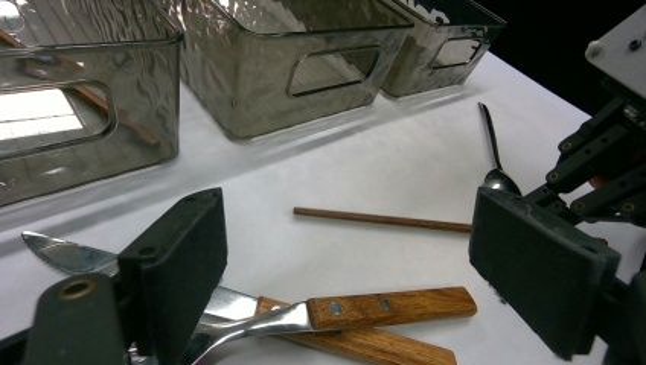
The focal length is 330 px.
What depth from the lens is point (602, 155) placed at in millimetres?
199

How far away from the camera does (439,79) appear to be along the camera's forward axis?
35.4 centimetres

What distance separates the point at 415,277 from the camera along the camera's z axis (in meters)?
0.190

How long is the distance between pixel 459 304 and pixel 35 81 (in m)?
0.209

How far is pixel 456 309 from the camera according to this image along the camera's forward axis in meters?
0.168

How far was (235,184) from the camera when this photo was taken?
0.197 metres

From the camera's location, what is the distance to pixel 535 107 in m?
0.428

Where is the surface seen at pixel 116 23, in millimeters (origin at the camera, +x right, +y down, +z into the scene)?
(-131, -102, 209)

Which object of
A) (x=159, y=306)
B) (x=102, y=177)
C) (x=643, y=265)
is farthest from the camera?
(x=643, y=265)

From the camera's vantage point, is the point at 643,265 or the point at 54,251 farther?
the point at 643,265

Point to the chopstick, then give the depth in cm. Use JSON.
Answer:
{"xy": [381, 221], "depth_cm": 20.9}

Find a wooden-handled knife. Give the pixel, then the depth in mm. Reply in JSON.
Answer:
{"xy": [67, 256], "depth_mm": 142}

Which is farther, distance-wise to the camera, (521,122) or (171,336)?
(521,122)

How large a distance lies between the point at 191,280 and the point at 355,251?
0.127 metres

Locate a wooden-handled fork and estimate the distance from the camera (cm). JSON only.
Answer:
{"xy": [381, 304], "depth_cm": 15.1}

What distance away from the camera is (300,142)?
241 millimetres

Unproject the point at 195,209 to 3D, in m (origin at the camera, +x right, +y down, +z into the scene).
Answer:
(-0.031, 0.007, 0.082)

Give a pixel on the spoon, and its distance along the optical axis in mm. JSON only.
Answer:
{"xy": [492, 148], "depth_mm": 314}

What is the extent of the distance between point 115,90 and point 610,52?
0.230 m

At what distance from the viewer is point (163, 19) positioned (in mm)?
157

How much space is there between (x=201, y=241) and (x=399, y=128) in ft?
0.800
